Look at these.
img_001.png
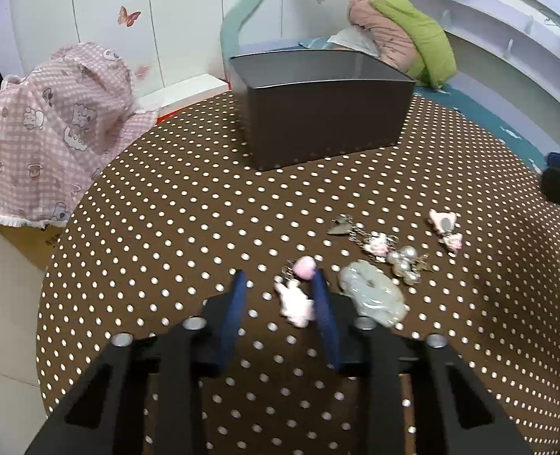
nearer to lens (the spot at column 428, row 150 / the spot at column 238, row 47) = the spot at column 428, row 150
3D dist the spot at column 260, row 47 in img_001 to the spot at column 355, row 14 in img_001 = 62.3 centimeters
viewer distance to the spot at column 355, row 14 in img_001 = 94.1 centimeters
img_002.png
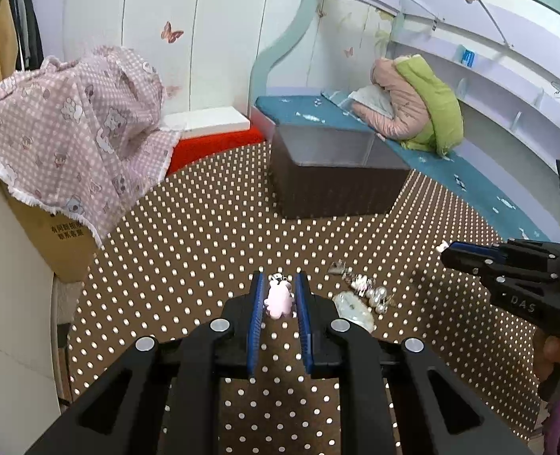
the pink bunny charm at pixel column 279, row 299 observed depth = 12.1 centimeters
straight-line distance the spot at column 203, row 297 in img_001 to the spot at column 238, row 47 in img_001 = 151.6 centimeters
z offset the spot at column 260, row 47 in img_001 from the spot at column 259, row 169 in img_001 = 103.2 centimeters
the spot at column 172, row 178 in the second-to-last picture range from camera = 18.0 centimeters
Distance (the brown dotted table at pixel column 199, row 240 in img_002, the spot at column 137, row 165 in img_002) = 94.5 centimeters
